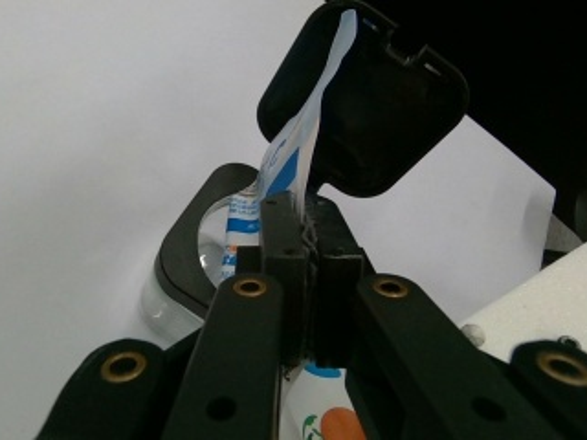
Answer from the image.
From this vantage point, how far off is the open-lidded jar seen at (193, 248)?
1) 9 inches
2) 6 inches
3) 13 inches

2) 6 inches

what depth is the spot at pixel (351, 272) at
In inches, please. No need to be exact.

3 inches

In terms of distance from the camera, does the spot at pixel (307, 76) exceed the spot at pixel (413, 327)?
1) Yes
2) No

1) Yes

